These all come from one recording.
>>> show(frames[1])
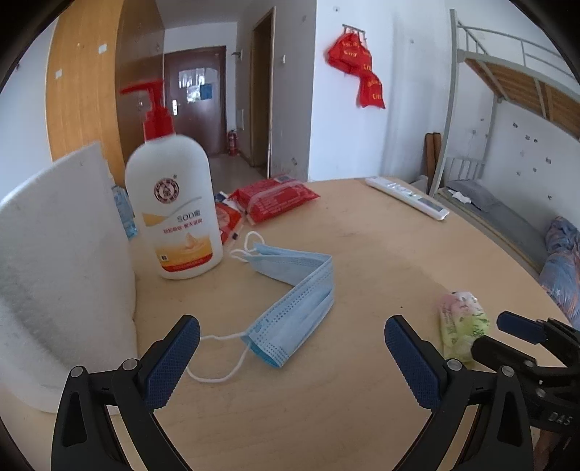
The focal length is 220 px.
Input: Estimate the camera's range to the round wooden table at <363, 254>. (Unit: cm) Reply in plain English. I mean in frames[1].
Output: The range from the camera to the round wooden table at <363, 254> is 26.7 cm.
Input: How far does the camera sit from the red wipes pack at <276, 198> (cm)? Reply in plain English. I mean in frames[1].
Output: The range from the camera to the red wipes pack at <276, 198> is 32.0 cm.
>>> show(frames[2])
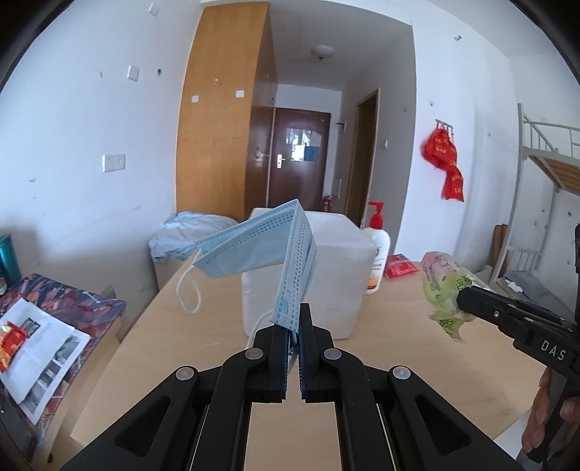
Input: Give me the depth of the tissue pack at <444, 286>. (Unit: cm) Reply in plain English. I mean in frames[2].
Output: In camera coordinates, the tissue pack at <444, 286> has a depth of 15.9 cm.
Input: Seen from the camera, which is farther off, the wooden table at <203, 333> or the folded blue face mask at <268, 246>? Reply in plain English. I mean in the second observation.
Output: Of the two, the wooden table at <203, 333> and the folded blue face mask at <268, 246>, the farther is the wooden table.
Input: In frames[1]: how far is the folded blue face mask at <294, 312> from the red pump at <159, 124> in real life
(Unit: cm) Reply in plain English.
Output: Measured point to point, the red pump at <159, 124> and the folded blue face mask at <294, 312> are 18.7 cm apart.
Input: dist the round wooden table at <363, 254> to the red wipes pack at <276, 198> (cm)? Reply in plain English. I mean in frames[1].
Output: The vector from the round wooden table at <363, 254> to the red wipes pack at <276, 198> has a length of 14.8 cm.
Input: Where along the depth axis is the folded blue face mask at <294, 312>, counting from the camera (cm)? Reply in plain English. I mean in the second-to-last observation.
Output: The folded blue face mask at <294, 312> is at a depth of 16.5 cm.
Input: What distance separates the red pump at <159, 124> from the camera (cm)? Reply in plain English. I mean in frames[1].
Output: The distance from the camera to the red pump at <159, 124> is 13.5 cm.
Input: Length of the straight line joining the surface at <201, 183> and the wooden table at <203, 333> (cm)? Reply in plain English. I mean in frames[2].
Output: The surface at <201, 183> and the wooden table at <203, 333> sit about 155.7 cm from each other.
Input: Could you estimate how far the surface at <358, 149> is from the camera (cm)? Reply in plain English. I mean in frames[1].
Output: The depth of the surface at <358, 149> is 159.7 cm.
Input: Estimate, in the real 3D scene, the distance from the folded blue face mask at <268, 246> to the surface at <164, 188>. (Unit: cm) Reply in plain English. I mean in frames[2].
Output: The vector from the folded blue face mask at <268, 246> to the surface at <164, 188> has a length of 162.5 cm.
